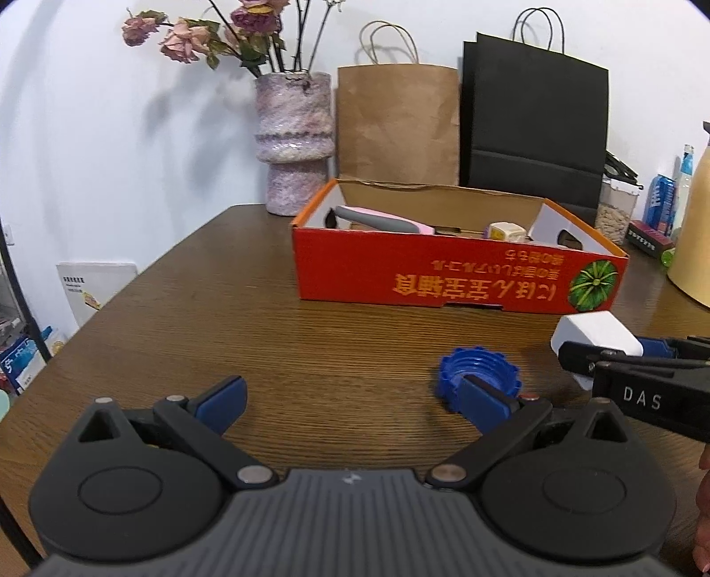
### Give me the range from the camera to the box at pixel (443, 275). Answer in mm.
272 millimetres

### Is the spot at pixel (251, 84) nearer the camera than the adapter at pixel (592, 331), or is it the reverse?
the adapter at pixel (592, 331)

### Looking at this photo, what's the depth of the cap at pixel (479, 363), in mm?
202 millimetres

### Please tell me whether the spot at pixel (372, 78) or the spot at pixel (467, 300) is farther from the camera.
the spot at pixel (372, 78)

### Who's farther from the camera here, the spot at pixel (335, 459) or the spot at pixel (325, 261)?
the spot at pixel (325, 261)

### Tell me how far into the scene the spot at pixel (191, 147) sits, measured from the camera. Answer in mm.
589 millimetres

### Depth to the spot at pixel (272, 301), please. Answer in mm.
302 millimetres

